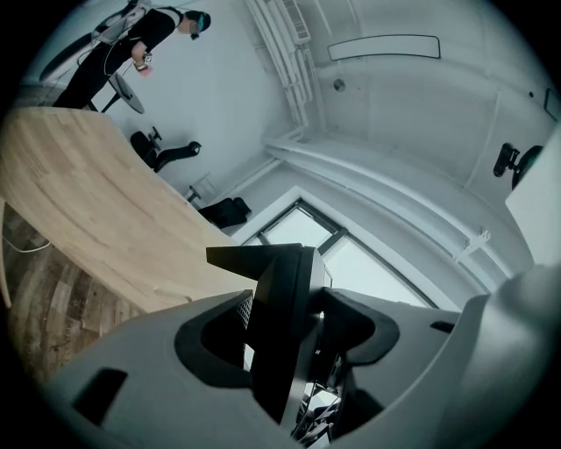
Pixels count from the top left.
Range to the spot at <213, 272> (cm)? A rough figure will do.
54 cm
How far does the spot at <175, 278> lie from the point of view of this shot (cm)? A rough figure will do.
33 cm
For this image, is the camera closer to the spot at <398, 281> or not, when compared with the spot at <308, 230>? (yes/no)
Yes
